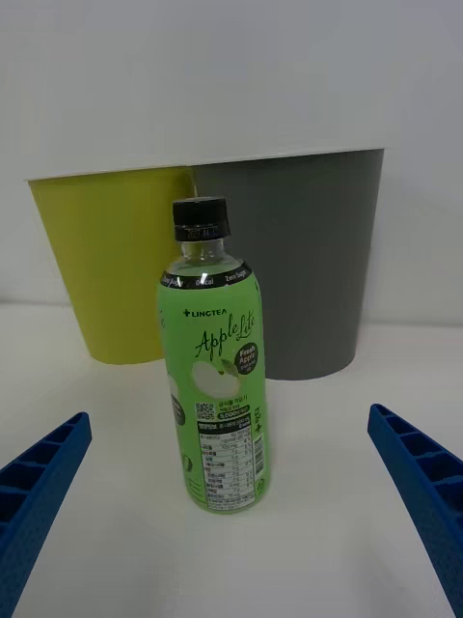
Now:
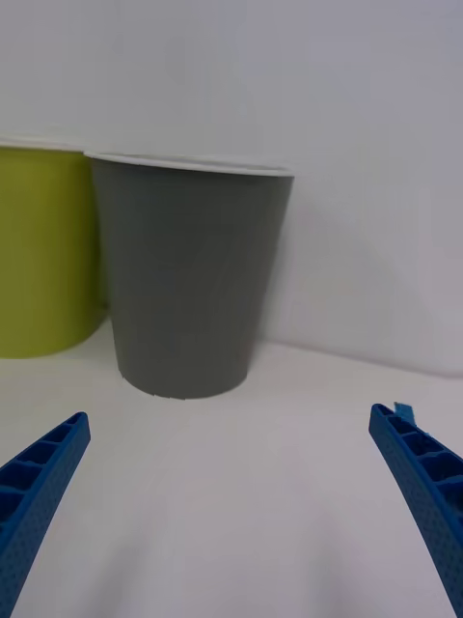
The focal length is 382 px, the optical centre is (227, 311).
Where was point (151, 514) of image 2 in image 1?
[309, 476]
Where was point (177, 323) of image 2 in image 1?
[292, 304]
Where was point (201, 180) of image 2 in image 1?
[307, 164]
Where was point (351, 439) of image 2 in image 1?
out of view
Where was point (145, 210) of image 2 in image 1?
[256, 202]
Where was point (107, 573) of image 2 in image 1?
[287, 525]
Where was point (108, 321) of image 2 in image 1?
hidden
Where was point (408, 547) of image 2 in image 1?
out of view
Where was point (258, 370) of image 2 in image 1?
[364, 347]
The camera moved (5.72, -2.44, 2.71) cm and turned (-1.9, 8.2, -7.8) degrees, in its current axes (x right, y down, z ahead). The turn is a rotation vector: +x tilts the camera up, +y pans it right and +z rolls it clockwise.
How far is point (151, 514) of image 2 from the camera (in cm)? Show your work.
In image 1: (309, 476)
Lens distortion: small
Corrected for the turn = (309, 476) rotated by (1.9, -8.2, 7.8) degrees = (231, 464)
Shift in x = 231 - 151 = 80 px
Pixels from centre = 231 - 227 = 4 px
Depth = (focal length × move right - pixels from centre × move ahead) / shift = (382 × 5.72 - 4 × 2.71) / 80 = (2185.04 - 10.84) / 80 = 2174.2 / 80 = 27.2 cm
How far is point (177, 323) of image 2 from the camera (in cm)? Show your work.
In image 1: (292, 304)
Lens distortion: small
Corrected for the turn = (292, 304) rotated by (1.9, -8.2, 7.8) degrees = (238, 297)
Shift in x = 238 - 177 = 61 px
Pixels from centre = 238 - 227 = 11 px
Depth = (focal length × move right - pixels from centre × move ahead) / shift = (382 × 5.72 - 11 × 2.71) / 61 = (2185.04 - 29.81) / 61 = 2155.23 / 61 = 35.3 cm
